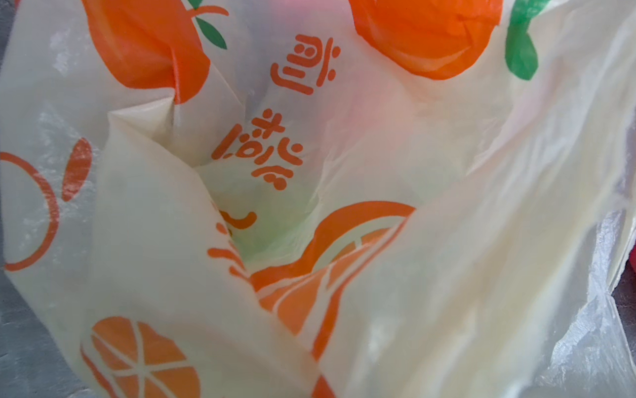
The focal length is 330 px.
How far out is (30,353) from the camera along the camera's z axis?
0.16 m

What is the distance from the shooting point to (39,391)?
0.16 m

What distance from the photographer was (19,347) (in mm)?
160

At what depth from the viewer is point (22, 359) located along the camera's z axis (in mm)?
160
